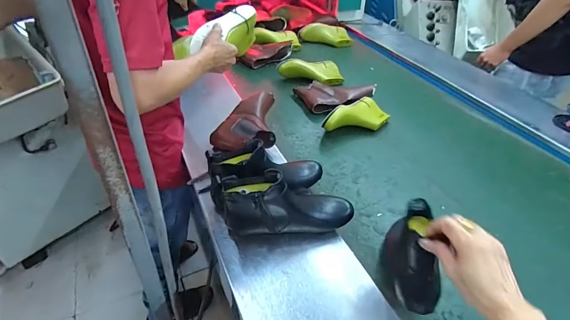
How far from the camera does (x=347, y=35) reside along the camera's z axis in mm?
1533

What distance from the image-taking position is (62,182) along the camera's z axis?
1.32 meters

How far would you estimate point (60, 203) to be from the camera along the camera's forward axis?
1373mm

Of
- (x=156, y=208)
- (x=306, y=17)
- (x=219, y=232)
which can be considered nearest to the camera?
(x=156, y=208)

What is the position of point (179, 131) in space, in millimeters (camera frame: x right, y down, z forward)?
(-261, -71, 814)

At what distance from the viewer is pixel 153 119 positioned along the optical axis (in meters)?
0.71

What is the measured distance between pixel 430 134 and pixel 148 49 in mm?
853

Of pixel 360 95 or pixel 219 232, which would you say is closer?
pixel 219 232

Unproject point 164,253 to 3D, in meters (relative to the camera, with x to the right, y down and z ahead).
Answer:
(-0.209, 0.162, 0.570)

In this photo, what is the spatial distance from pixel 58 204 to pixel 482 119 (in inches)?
64.40

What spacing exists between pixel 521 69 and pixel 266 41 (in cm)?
107.2

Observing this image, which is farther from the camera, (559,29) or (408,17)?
(408,17)

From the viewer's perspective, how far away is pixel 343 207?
2.119 feet

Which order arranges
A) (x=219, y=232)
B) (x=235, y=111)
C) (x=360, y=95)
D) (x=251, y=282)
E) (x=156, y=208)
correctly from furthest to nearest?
(x=360, y=95)
(x=235, y=111)
(x=219, y=232)
(x=251, y=282)
(x=156, y=208)

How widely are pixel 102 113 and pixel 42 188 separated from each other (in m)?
1.18

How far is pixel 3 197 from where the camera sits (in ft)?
3.92

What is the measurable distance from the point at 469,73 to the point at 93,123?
1558 millimetres

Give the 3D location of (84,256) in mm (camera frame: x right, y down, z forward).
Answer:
(-886, 428, 1455)

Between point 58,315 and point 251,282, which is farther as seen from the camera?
point 58,315

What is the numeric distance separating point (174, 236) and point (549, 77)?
1544mm

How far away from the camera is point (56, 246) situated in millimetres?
1466

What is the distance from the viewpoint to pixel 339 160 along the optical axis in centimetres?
88.9

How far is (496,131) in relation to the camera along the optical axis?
1026 mm
